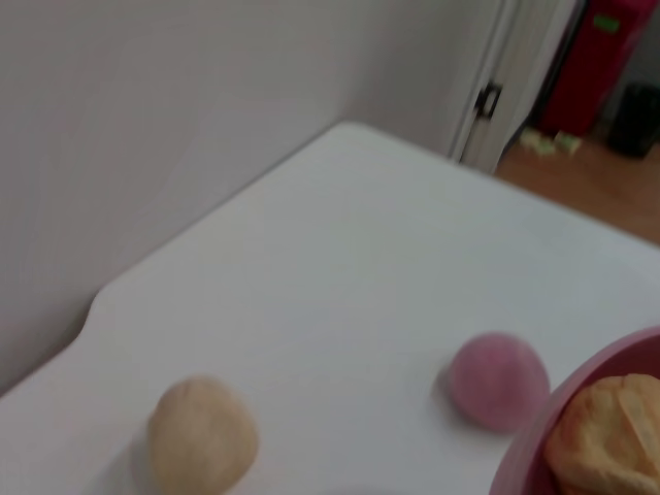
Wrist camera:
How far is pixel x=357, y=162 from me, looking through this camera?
65.5 centimeters.
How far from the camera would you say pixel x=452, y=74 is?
107.9 centimeters.
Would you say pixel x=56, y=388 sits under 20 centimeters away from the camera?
No.
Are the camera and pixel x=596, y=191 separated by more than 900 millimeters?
Yes.
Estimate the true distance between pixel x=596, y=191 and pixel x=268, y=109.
172.4 centimeters.
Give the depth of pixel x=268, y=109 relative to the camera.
55.9 centimeters.
